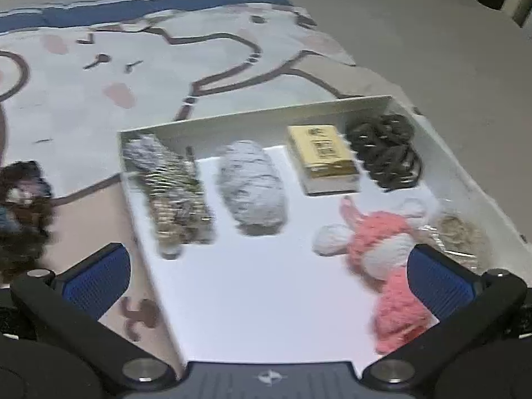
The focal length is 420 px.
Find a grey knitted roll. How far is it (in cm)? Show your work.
Location: (253, 189)
Opposite edges: (230, 143), (273, 234)
Span in pixels = √((273 - 230)² + (234 - 143)²) = 101 px
True span ≈ 8.8 cm
Distance from the camera = focal length × true span / span in pixels = 420 × 8.8 / 101 = 36.6 cm
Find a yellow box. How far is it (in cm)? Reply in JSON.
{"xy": [322, 158], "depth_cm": 40.7}
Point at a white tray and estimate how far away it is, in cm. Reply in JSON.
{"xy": [163, 279], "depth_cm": 30.7}
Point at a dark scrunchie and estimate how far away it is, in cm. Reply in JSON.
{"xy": [0, 212], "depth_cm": 25.4}
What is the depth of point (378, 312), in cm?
29.9
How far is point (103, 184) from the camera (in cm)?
36.0
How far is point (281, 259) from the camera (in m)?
0.345
